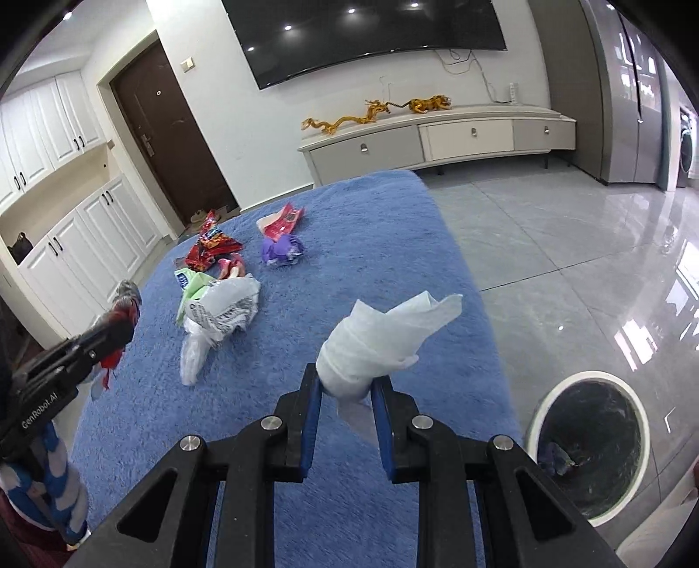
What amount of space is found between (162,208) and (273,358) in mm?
2678

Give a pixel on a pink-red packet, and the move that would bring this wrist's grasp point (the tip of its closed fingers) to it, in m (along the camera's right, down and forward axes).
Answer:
[282,221], offset (-0.093, -0.157, 0.241)

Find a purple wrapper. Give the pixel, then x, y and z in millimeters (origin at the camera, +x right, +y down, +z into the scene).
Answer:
(282, 251), at (-72, -59, 297)

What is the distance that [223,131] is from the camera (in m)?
1.32

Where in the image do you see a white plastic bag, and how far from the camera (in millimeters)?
(220, 312), 246 millimeters

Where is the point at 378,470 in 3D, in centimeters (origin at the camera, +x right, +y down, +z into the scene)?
(2.0, 10.2, 14.2)

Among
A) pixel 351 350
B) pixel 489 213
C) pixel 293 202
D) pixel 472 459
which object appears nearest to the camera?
pixel 472 459

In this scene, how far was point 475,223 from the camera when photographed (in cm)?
104.4

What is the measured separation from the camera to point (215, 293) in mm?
241

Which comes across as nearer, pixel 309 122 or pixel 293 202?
pixel 293 202

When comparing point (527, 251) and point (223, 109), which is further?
point (223, 109)

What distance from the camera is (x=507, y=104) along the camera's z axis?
3.813 ft

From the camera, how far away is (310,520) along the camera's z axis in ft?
0.42

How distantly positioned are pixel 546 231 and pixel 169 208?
2.97m

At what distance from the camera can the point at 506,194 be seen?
114.4 centimetres

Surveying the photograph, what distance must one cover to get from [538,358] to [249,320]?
0.71 metres

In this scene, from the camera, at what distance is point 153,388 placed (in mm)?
250

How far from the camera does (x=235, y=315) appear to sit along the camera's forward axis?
0.25m

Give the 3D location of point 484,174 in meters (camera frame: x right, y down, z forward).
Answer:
(0.845, -0.782, 1.336)

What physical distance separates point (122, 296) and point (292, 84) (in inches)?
63.81

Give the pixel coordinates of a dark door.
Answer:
(171,144)

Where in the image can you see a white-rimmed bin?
(587, 441)
